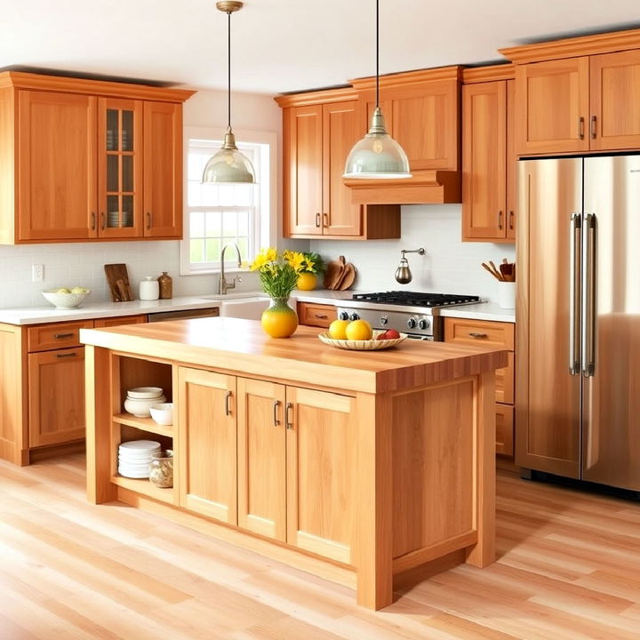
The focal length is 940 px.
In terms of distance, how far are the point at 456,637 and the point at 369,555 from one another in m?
0.45

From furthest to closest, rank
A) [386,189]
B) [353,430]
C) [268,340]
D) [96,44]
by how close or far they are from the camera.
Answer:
[386,189], [96,44], [268,340], [353,430]

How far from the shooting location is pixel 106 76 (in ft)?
21.4

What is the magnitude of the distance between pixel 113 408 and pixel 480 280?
2.90 m

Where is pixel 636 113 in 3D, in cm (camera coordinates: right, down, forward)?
(170, -111, 504)

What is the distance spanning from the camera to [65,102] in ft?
20.5

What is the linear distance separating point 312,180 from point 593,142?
2727mm

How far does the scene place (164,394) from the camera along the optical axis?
5.45 metres

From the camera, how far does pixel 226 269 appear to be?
7660 millimetres

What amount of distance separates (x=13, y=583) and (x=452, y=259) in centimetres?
403

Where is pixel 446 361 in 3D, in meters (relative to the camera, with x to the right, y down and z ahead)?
(0.52, 0.17, 3.86)

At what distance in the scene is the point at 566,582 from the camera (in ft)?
13.1

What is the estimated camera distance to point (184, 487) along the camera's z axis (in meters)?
4.63

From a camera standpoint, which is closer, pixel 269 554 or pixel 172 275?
pixel 269 554

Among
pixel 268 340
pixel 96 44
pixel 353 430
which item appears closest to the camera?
pixel 353 430

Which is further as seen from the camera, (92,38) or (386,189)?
(386,189)

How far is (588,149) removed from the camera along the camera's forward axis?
5215 millimetres

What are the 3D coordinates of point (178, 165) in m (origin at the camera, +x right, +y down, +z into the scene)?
(-1.05, -1.14, 6.94)

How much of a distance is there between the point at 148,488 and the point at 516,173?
2919 millimetres

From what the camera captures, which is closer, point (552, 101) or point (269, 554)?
point (269, 554)

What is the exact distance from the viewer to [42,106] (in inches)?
241

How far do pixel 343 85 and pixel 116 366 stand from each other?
3.15 m

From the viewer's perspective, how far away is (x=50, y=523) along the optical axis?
4.80m
